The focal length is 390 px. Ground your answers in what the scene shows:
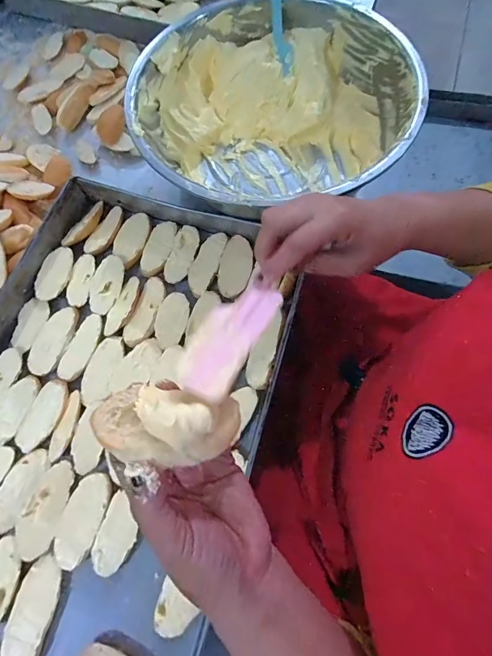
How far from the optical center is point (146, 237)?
54.4cm

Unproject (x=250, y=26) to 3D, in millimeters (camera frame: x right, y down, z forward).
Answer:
(10, -491, 540)

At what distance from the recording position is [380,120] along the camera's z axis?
55.4 centimetres

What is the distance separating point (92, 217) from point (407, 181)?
0.858 metres

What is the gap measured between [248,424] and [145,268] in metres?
0.245

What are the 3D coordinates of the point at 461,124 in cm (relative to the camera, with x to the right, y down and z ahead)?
(64.1, -61.6, 108.9)

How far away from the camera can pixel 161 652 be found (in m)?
0.455

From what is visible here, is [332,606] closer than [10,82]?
Yes

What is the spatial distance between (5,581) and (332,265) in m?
0.465

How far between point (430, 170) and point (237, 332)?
3.367ft

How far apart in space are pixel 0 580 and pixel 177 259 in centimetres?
39.6

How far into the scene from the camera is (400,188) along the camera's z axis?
1017 mm

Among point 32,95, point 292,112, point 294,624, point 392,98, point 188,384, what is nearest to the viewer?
point 188,384

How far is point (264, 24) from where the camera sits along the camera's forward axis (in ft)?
1.752

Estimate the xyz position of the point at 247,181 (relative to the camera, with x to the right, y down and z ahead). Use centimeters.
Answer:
(0.1, -23.8, 58.3)

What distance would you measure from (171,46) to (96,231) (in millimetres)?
301

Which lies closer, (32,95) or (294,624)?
(294,624)

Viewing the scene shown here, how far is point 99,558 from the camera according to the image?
458mm

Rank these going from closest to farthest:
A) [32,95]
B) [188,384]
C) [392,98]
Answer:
1. [188,384]
2. [392,98]
3. [32,95]

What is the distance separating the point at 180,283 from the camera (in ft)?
1.739

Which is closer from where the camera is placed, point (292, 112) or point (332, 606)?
point (332, 606)

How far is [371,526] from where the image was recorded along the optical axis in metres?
0.317

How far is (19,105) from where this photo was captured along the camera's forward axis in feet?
2.052
